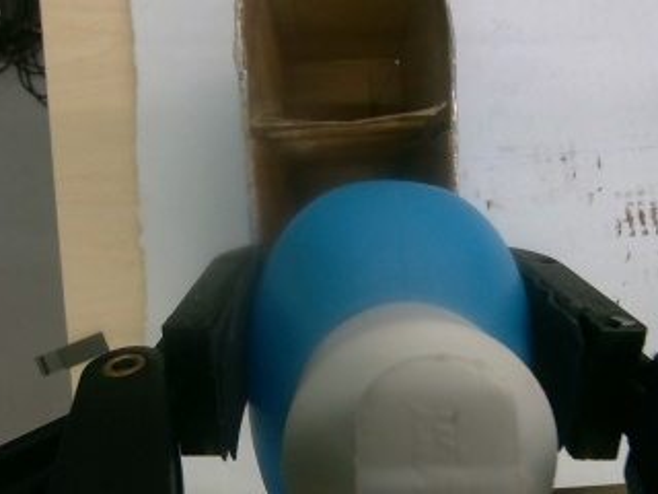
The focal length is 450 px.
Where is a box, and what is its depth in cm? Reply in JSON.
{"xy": [348, 60], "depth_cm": 38.1}
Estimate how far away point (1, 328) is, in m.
1.08
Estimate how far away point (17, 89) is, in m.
1.05
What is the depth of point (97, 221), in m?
0.41
